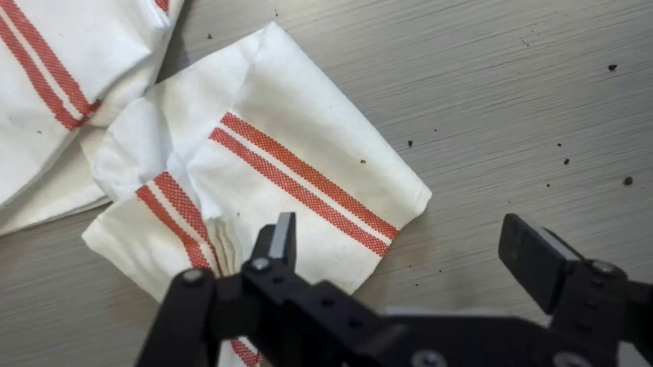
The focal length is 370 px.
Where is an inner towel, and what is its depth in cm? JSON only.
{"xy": [316, 128], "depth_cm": 22.5}
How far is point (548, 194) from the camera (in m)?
0.26
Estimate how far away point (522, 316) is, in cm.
27.2
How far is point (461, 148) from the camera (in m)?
0.25
